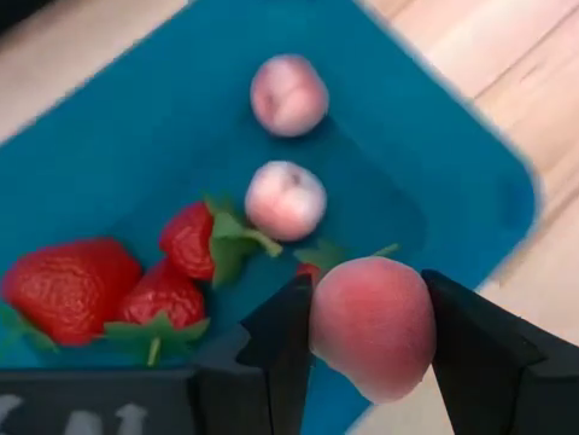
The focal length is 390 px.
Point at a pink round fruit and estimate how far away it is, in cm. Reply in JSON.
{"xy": [372, 322], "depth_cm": 8.7}
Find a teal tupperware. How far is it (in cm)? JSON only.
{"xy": [152, 139], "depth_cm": 15.4}
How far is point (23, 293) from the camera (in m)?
0.132
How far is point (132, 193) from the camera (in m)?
0.165
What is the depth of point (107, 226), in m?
0.166
